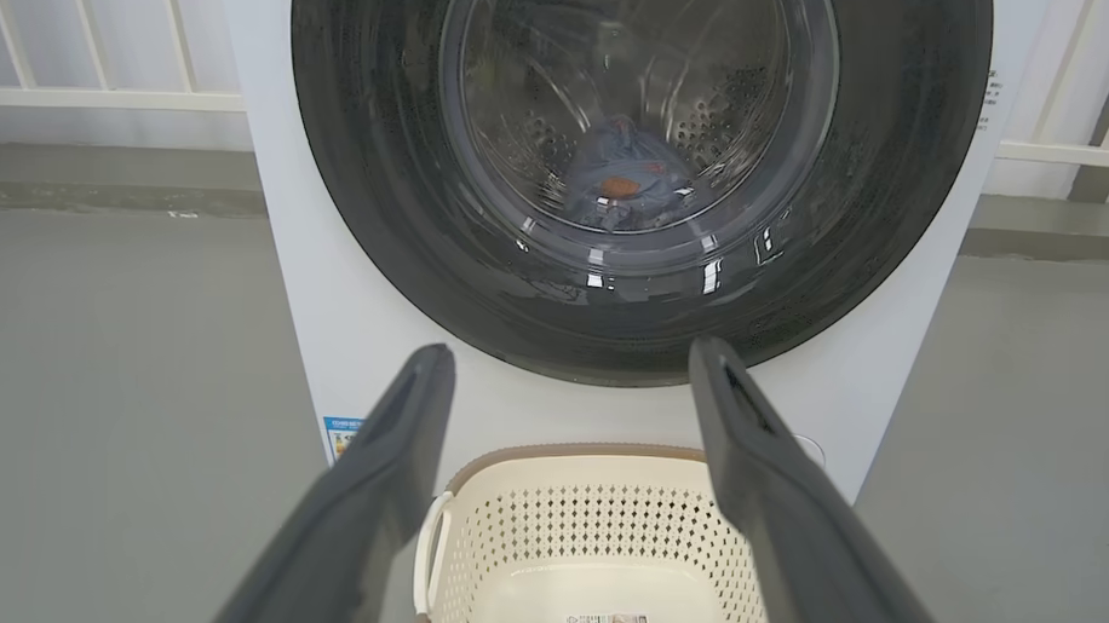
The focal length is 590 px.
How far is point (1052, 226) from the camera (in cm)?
126.6
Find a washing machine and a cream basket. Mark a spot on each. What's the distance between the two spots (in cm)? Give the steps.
Washing machine: pixel (631, 53), depth ≈ 47.9 cm
Cream basket: pixel (576, 531), depth ≈ 57.8 cm
Difference in the image plane ≈ 43.6 cm
Depth difference = 57.8 - 47.9 = 9.9 cm
Straight-line distance = √(difference in the image plane² + depth difference²) = √(43.6² + 9.9²) = 44.7 cm
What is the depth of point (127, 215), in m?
1.140
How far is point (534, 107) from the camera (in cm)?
49.3
